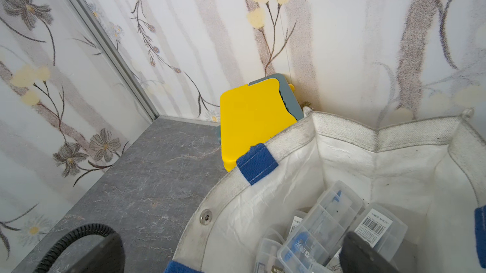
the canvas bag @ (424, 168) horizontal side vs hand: Right.
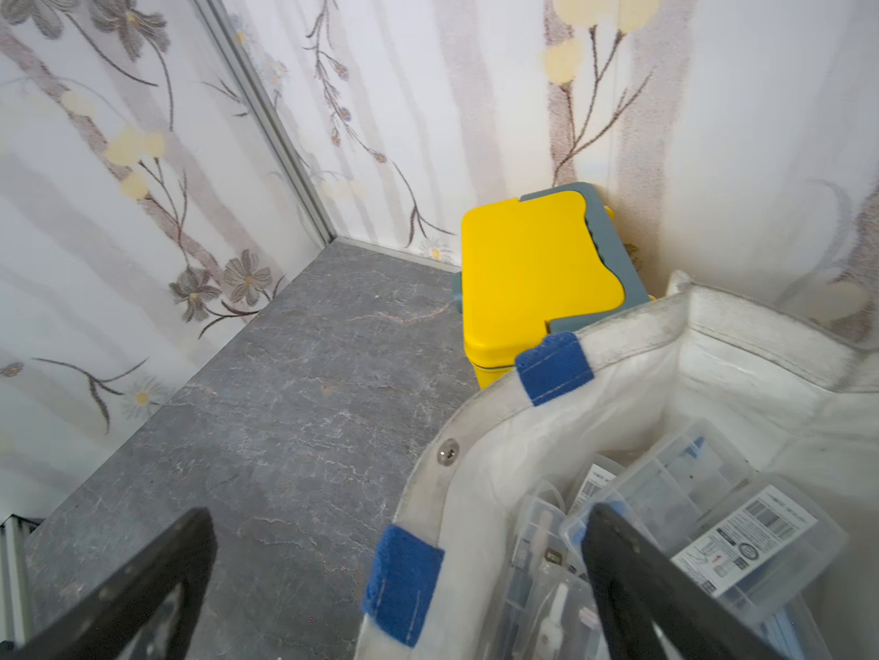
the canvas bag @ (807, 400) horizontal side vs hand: Right.
